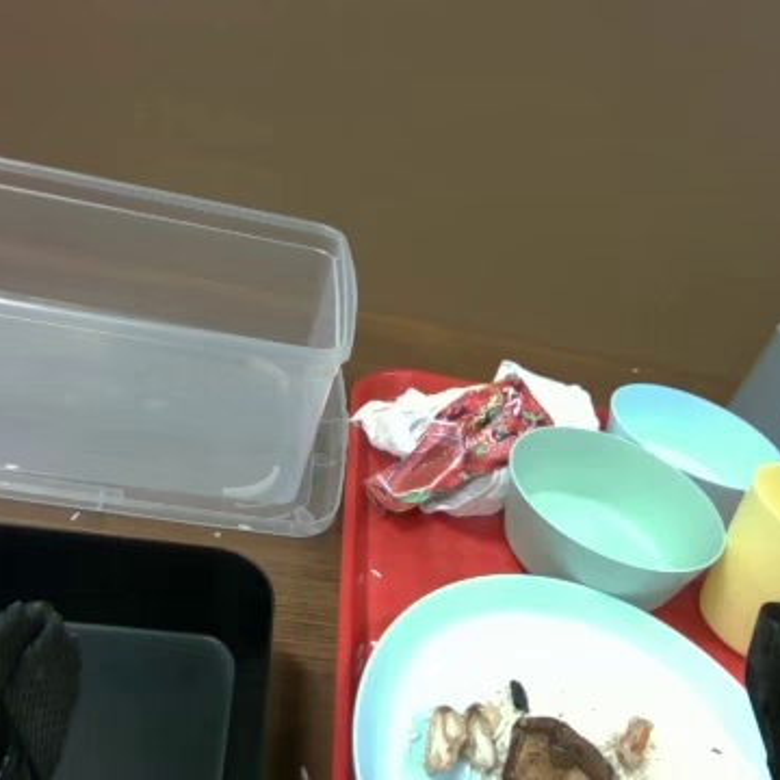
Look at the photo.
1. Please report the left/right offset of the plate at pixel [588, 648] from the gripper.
83 mm right, more or less.
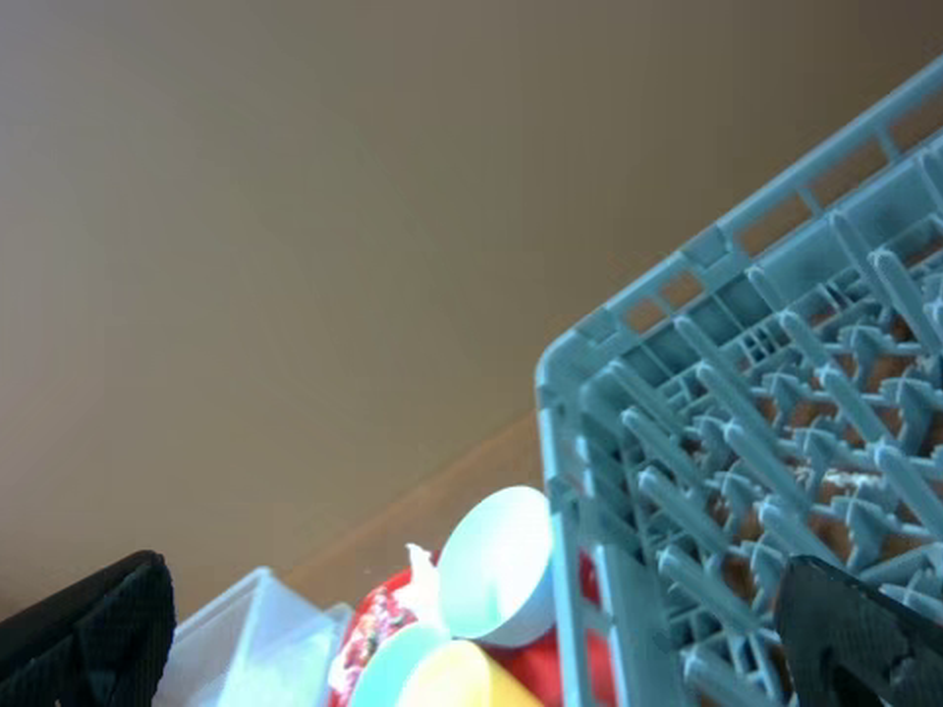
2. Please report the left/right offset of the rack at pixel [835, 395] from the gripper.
189 mm right, more or less.
